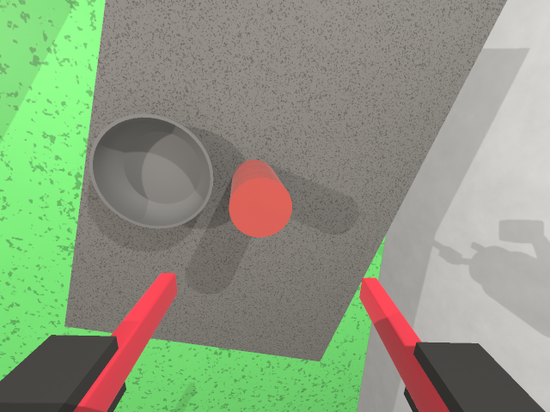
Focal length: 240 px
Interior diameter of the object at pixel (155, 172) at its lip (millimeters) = 96
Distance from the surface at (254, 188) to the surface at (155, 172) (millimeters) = 122
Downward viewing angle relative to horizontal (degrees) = 69
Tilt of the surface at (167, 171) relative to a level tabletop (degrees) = 0
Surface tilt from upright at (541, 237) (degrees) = 0
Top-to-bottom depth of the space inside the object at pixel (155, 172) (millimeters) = 28
